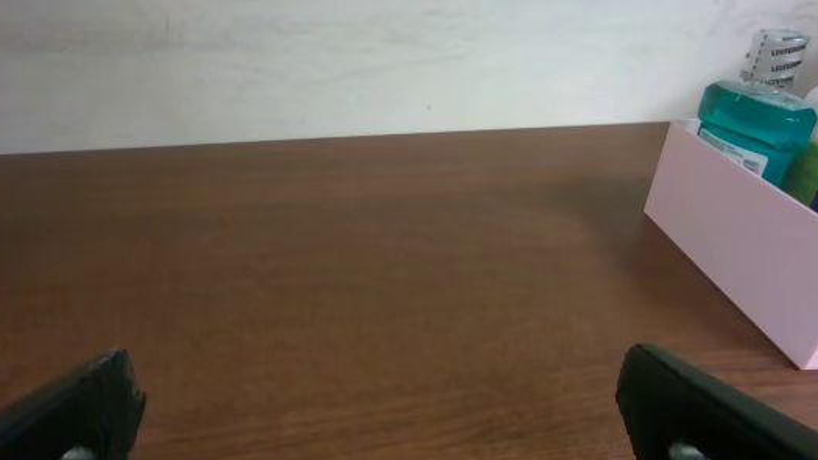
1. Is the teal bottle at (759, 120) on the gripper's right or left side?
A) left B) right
B
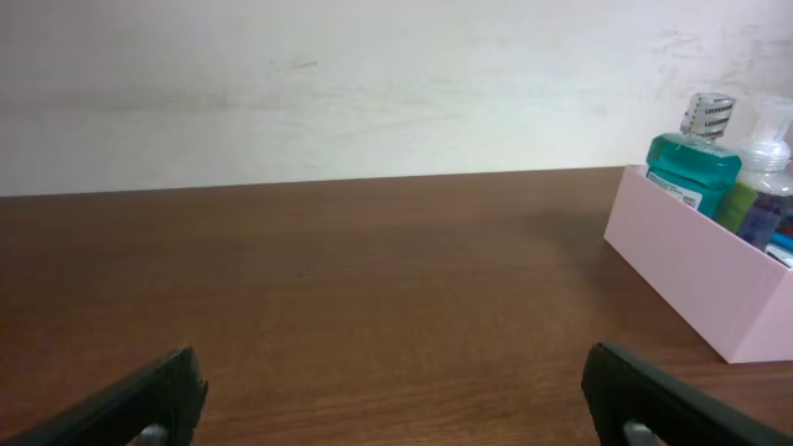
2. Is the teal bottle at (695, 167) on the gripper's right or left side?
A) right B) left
A
